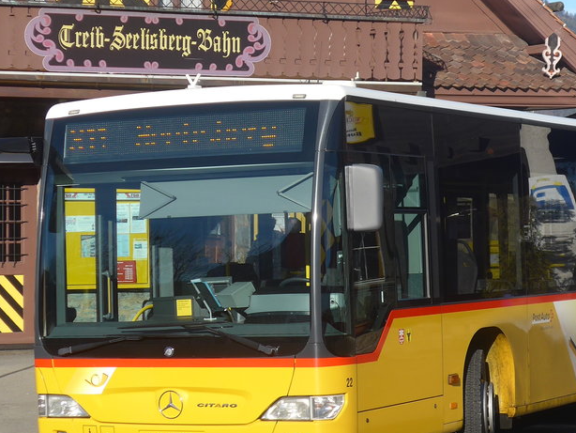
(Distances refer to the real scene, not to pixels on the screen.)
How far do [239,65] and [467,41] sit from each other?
5.13m

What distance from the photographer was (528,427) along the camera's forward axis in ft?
42.6

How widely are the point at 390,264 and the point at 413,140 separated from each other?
997mm

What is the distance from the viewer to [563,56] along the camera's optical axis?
2292 cm

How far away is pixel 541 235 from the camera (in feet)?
37.1

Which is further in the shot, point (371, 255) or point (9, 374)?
point (9, 374)

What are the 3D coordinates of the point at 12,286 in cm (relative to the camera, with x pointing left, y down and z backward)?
(416, 107, -2108)

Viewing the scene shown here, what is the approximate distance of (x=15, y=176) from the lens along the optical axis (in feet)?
69.0

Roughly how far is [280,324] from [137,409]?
1164 mm

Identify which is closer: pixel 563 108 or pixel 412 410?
pixel 412 410

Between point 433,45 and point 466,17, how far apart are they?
1106 millimetres

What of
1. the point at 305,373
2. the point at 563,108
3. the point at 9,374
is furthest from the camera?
the point at 563,108

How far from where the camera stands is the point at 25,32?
19152 mm

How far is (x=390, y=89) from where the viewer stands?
66.6 ft

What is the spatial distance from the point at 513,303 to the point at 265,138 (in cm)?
289

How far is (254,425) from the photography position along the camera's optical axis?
881 centimetres

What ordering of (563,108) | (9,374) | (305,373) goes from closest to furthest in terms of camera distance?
(305,373) < (9,374) < (563,108)

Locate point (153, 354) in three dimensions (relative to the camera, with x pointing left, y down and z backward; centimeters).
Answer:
(88, 90, -904)

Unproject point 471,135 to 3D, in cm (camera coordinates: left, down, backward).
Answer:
(-141, -62, -1041)

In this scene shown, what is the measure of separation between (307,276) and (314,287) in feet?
0.31

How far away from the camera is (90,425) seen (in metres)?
9.29

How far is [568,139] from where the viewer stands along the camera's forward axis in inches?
470

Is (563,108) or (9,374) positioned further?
(563,108)
